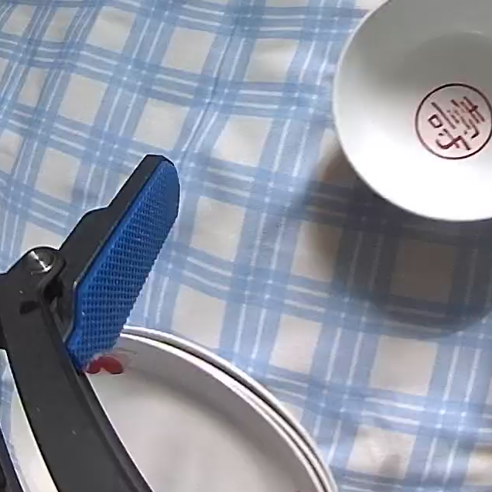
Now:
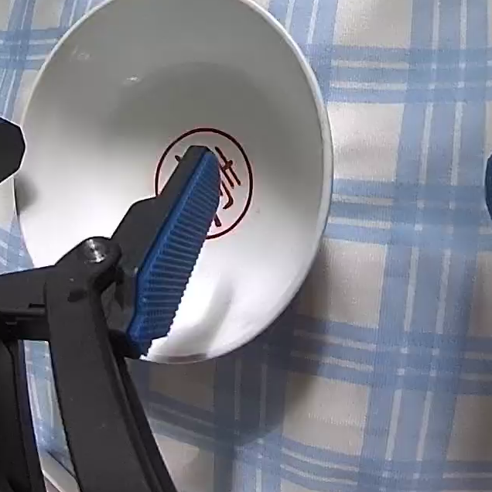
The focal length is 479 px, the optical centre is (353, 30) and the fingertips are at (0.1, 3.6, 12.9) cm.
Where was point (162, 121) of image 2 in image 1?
[424, 76]
